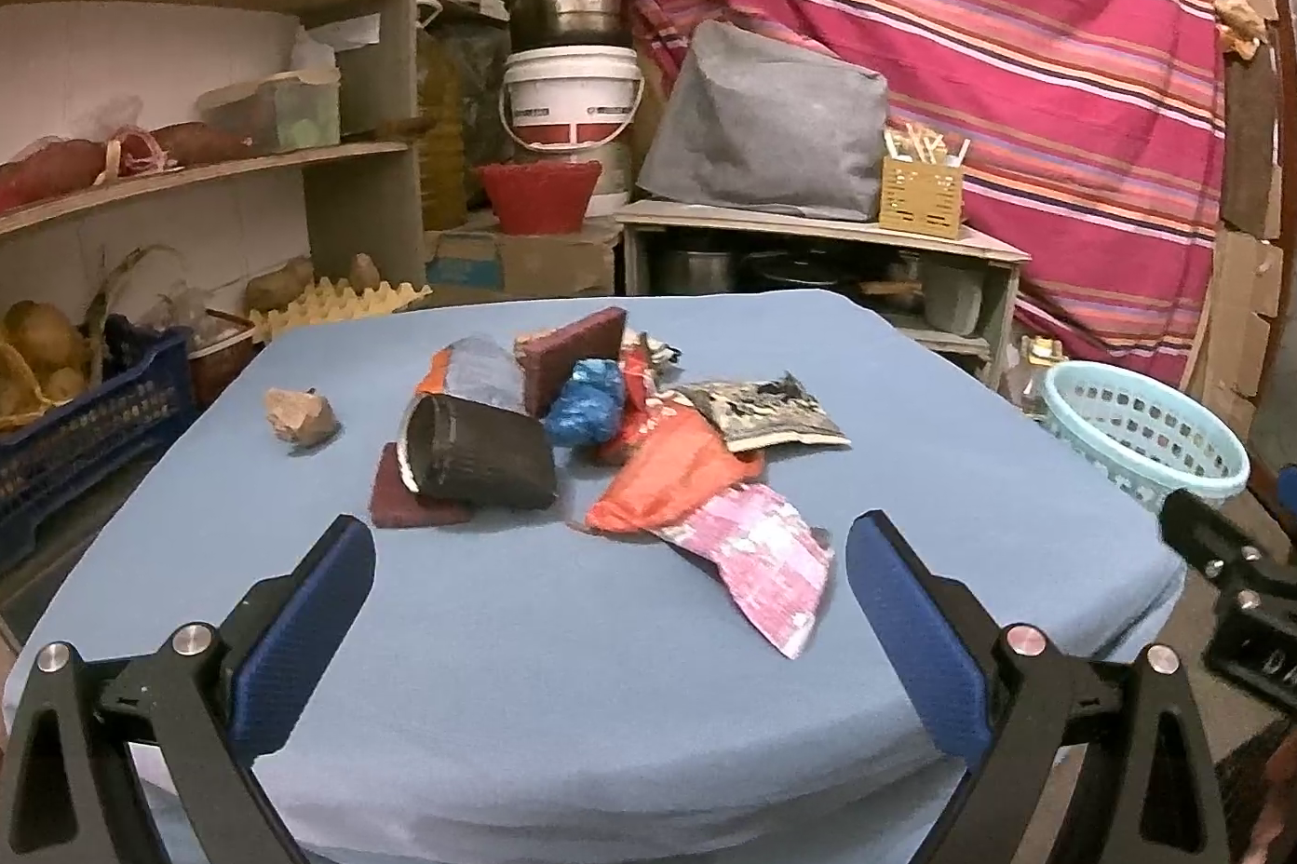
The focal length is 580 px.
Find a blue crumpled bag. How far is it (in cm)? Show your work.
Pixel: (587, 400)
Endpoints: (560, 389), (621, 425)
Span in the image = √((621 − 560)² + (425 − 389)²) = 71 px
True span ≈ 4.5 cm
Distance from the camera = focal length × true span ÷ span in the image = 580 × 4.5 ÷ 71 = 36.8 cm
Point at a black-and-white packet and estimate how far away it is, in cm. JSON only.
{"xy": [771, 410], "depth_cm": 38.5}
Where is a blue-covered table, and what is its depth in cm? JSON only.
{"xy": [560, 680], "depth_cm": 21.6}
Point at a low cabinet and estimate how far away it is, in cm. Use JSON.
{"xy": [822, 261], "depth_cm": 107.2}
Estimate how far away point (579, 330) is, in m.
0.380
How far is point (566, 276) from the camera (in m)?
0.941
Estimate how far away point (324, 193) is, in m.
0.977
